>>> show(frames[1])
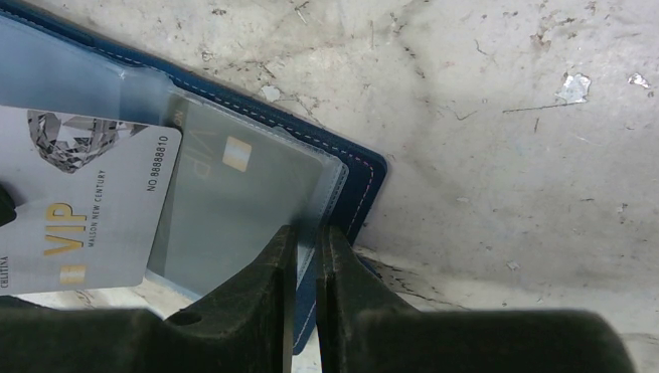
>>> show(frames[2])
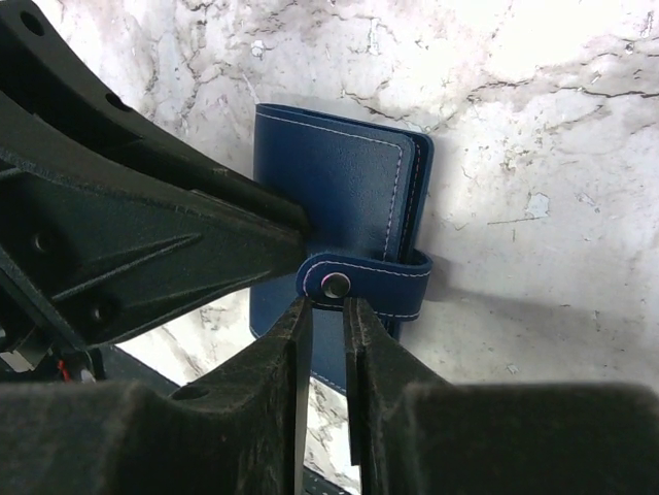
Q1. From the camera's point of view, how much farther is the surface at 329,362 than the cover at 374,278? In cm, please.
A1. Just about 3.0 centimetres.

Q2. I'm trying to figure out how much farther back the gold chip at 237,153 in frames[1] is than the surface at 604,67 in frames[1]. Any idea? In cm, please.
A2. Around 4.1 centimetres, I think.

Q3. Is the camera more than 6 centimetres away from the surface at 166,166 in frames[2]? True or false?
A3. True.

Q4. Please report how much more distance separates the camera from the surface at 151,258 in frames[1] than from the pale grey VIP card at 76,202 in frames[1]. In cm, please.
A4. The surface at 151,258 in frames[1] sits 3.2 centimetres further back.

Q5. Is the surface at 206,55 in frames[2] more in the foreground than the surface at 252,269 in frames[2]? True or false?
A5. False.

